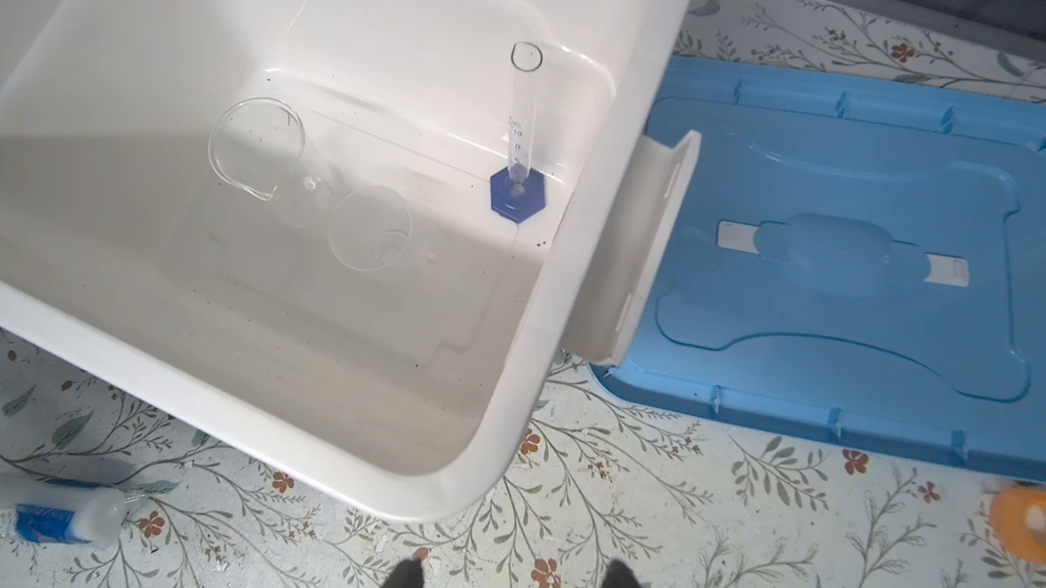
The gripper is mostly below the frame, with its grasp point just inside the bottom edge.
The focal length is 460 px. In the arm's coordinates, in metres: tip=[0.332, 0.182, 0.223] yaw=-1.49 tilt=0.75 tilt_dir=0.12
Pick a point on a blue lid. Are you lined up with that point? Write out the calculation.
Blue lid: at (887, 301)
Where the gripper would land if lowered straight down: (519, 501)
Offset right in the picture: about 0.248 m
Offset up in the picture: about 0.119 m
Picture right, in the arm's axes = (cos(yaw), sin(yaw)) = (cos(-1.49), sin(-1.49)) = (0.081, -0.997)
Picture up, in the arm's axes = (-sin(yaw), cos(yaw)) = (0.997, 0.081)
Move = offset right * picture right + offset up * picture up = 0.248 * (0.081, -0.997) + 0.119 * (0.997, 0.081) = (0.139, -0.238) m
Goal = tip + move = (0.332, 0.182) + (0.139, -0.238) = (0.471, -0.056) m
Length of the move = sqrt(0.139^2 + (-0.238)^2) = 0.276 m
Lined up (within 0.02 m)? 0.276 >= 0.02, so no
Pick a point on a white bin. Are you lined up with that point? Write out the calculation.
White bin: at (73, 42)
Where the gripper would land if lowered straight down: (519, 501)
Offset right in the picture: about -0.246 m
Offset up in the picture: about 0.236 m
Picture right, in the arm's axes = (cos(yaw), sin(yaw)) = (cos(-1.49), sin(-1.49)) = (0.081, -0.997)
Picture up, in the arm's axes = (-sin(yaw), cos(yaw)) = (0.997, 0.081)
Move = offset right * picture right + offset up * picture up = -0.246 * (0.081, -0.997) + 0.236 * (0.997, 0.081) = (0.215, 0.264) m
Goal = tip + move = (0.332, 0.182) + (0.215, 0.264) = (0.547, 0.446) m
Length of the move = sqrt(0.215^2 + 0.264^2) = 0.340 m
Lined up (within 0.02 m)? 0.340 >= 0.02, so no
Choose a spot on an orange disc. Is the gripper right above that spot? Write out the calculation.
Orange disc: at (1039, 522)
Where the gripper would land if lowered straight down: (519, 501)
Offset right in the picture: about 0.299 m
Offset up in the picture: about -0.009 m
Picture right, in the arm's axes = (cos(yaw), sin(yaw)) = (cos(-1.49), sin(-1.49)) = (0.081, -0.997)
Picture up, in the arm's axes = (-sin(yaw), cos(yaw)) = (0.997, 0.081)
Move = offset right * picture right + offset up * picture up = 0.299 * (0.081, -0.997) + (-0.009) * (0.997, 0.081) = (0.015, -0.299) m
Goal = tip + move = (0.332, 0.182) + (0.015, -0.299) = (0.347, -0.117) m
Length of the move = sqrt(0.015^2 + (-0.299)^2) = 0.299 m
Lined up (within 0.02 m)? 0.299 >= 0.02, so no
